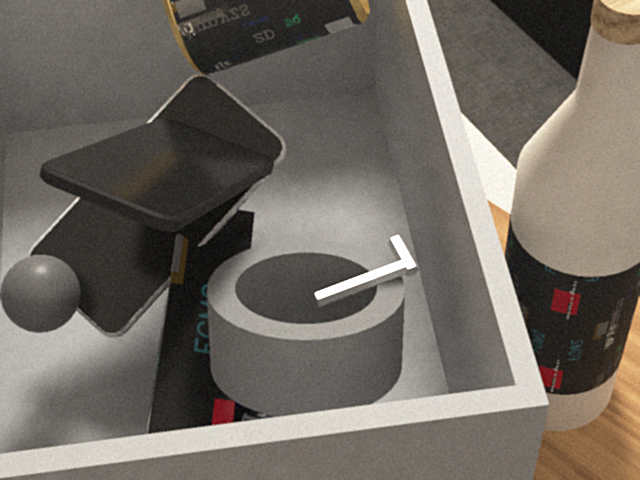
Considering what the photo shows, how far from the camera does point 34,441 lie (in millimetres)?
744

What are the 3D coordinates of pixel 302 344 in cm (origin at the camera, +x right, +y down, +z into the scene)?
(-0.9, 5.2, 61.6)

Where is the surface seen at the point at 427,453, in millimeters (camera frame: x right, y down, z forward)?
(50, 99, 575)

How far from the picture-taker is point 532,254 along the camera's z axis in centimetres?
63.6

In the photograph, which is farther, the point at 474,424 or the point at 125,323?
the point at 125,323

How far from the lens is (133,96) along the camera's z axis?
901 millimetres

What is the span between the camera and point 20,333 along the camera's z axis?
0.80m

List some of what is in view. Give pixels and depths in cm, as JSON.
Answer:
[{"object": "phone", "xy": [158, 173], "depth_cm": 64.4}]

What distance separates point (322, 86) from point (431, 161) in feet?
0.73

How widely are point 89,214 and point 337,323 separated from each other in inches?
7.64

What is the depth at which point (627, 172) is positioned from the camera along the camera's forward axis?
0.59 metres

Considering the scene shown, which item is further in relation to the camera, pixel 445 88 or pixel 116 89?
pixel 116 89

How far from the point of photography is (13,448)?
2.430 feet

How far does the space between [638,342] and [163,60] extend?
1.244 ft

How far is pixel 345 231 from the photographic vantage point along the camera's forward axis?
2.766 ft

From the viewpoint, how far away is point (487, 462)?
1.933 feet

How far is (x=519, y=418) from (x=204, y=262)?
242 mm

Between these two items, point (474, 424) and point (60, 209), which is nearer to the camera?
point (474, 424)
